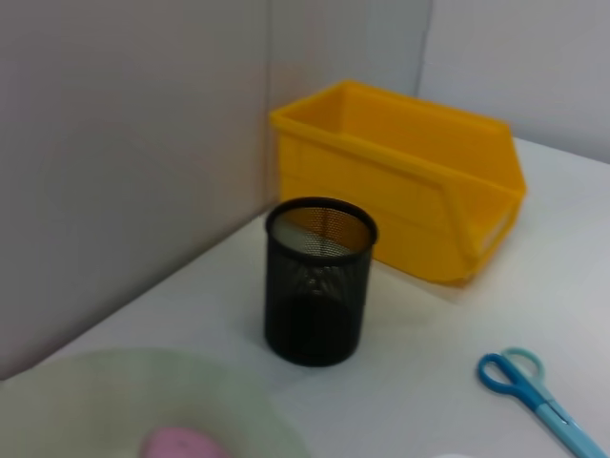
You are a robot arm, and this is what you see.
foreground pick, the spot at (496,430) vs the spot at (251,198) ... spot at (496,430)
depth to the spot at (503,76) (millimetres) ... 840
deeper object, the spot at (255,75) vs the spot at (102,434) ... spot at (255,75)
distance camera to the spot at (63,74) (millimetres) ... 370
Euclidean distance the spot at (503,76) to the spot at (102,434) (millimetres) ... 720
distance from the spot at (231,423) to the spot at (63,74) (millimetres) ... 240
